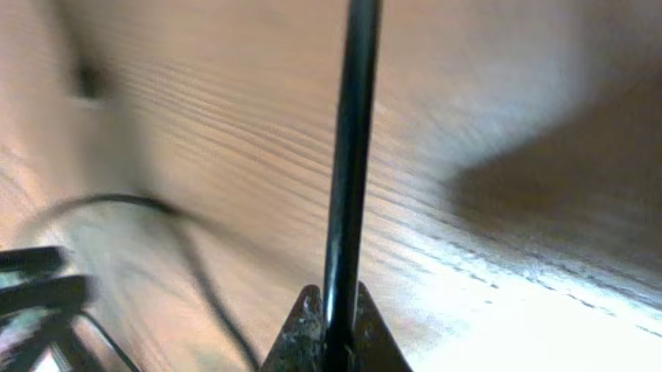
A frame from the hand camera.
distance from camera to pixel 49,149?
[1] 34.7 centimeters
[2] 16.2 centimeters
[1] 34.7 centimeters
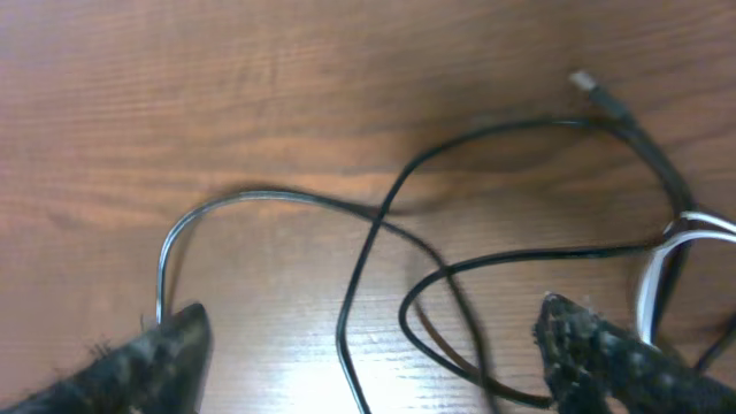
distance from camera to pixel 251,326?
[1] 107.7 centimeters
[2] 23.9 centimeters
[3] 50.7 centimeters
[2] 23.9 centimeters
